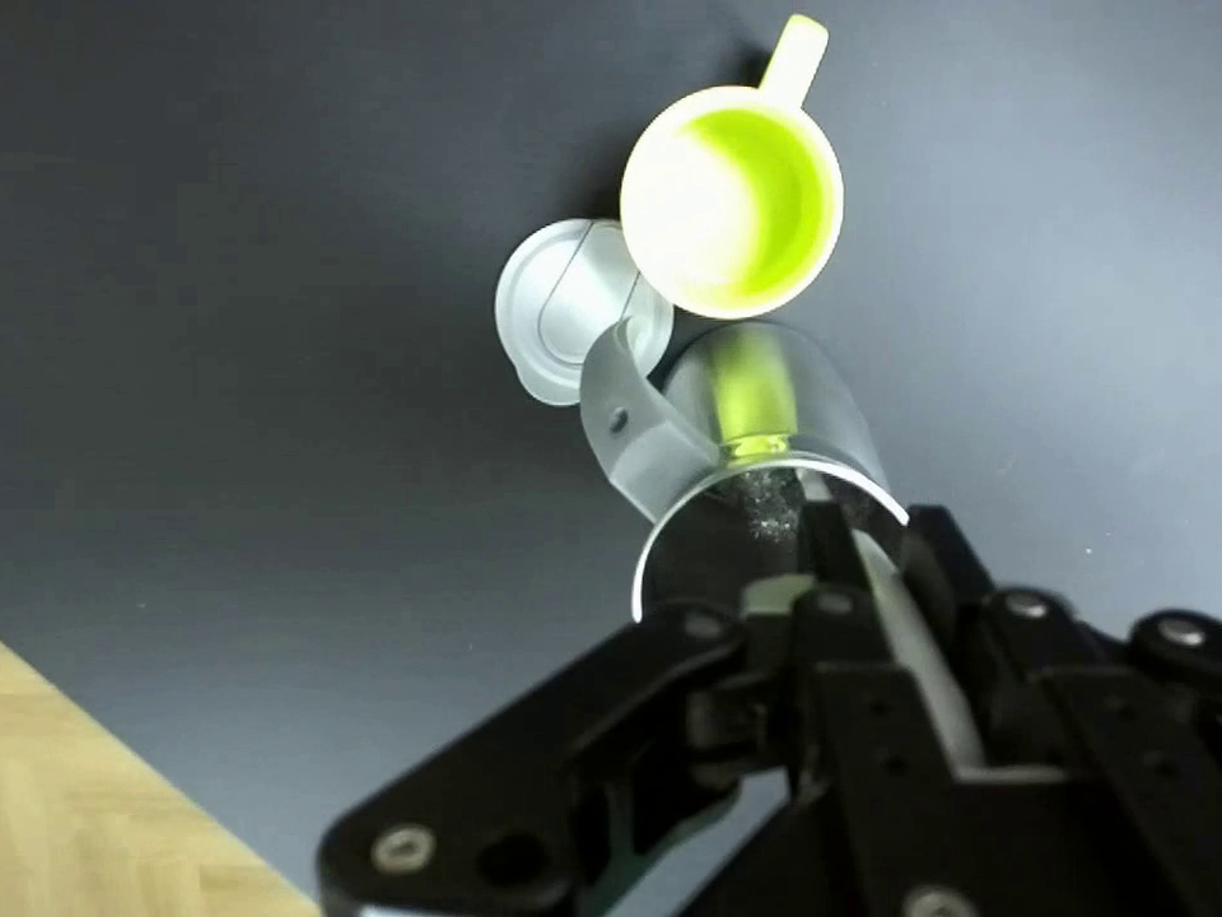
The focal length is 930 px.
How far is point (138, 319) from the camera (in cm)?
46.5
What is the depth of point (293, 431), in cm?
48.1
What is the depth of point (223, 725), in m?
0.531
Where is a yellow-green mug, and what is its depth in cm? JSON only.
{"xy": [732, 180], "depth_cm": 43.2}
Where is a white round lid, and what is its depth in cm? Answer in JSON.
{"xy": [573, 288], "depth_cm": 45.1}
